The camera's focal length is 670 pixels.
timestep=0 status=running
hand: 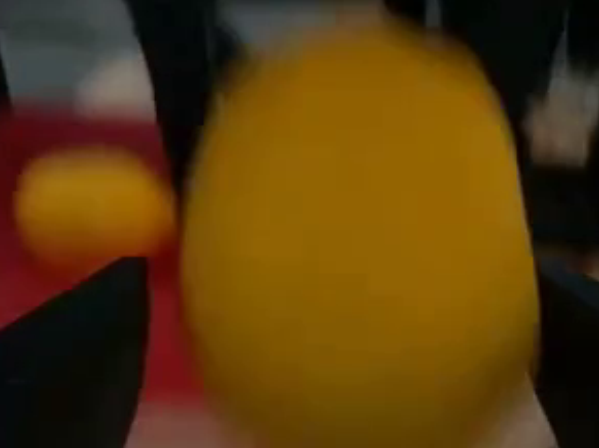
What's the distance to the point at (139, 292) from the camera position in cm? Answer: Approximately 9.7 centimeters.
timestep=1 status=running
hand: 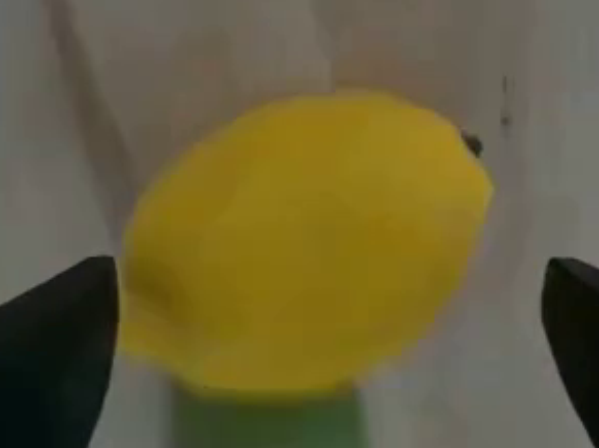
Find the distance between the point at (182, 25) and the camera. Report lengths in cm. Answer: Approximately 12.4 centimeters.
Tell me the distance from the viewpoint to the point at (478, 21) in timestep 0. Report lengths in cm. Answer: Approximately 9.9 centimeters.
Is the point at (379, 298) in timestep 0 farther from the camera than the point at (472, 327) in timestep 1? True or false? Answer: False.
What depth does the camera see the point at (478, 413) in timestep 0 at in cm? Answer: Approximately 9.0 centimeters.
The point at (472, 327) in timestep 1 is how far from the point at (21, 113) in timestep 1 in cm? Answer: Approximately 11.0 centimeters.
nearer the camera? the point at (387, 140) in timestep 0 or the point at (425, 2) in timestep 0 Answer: The point at (387, 140) in timestep 0.
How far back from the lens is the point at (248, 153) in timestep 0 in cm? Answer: Approximately 9.1 centimeters.
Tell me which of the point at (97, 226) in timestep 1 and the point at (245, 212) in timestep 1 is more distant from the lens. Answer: The point at (97, 226) in timestep 1.
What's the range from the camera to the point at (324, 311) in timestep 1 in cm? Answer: Approximately 12.7 centimeters.
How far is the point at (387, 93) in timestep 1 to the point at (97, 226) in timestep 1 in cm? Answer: Approximately 6.6 centimeters.
